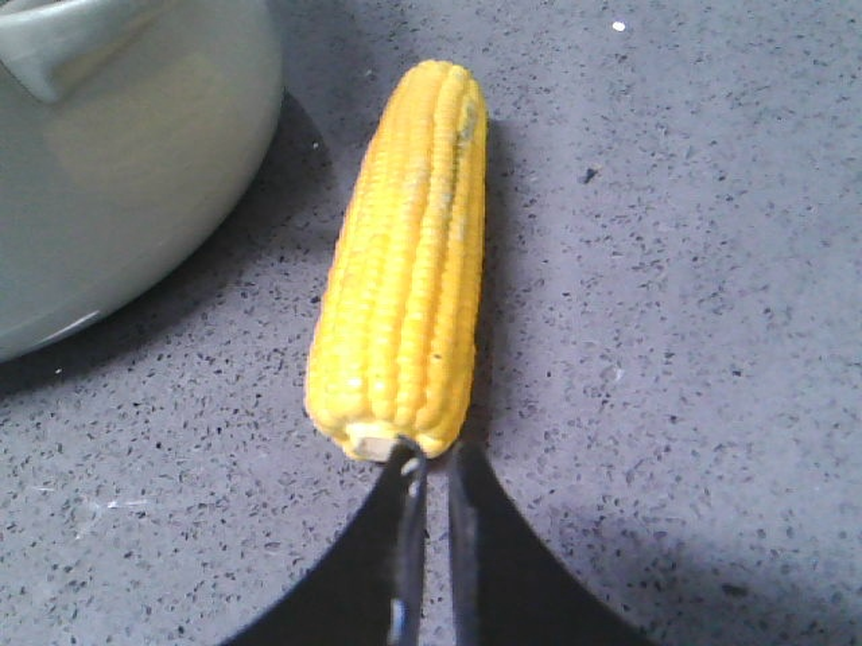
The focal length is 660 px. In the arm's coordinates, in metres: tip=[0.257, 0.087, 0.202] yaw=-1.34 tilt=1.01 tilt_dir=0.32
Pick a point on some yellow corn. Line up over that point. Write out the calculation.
Yellow corn: at (391, 357)
Spot straight below the gripper: (487, 604)
Gap right in the image: about -0.017 m
Gap up in the image: about 0.052 m
Image right, in the arm's axes = (cos(yaw), sin(yaw)) = (cos(-1.34), sin(-1.34)) = (0.229, -0.973)
Image up, in the arm's axes = (-sin(yaw), cos(yaw)) = (0.973, 0.229)
Move = gap right * image right + gap up * image up = -0.017 * (0.229, -0.973) + 0.052 * (0.973, 0.229) = (0.047, 0.028) m
Target = tip + move = (0.257, 0.087) + (0.047, 0.028) = (0.304, 0.115) m
Distance to move = sqrt(0.047^2 + 0.028^2) = 0.055 m
Already lined up (within 0.02 m)? 0.055 >= 0.02, so no
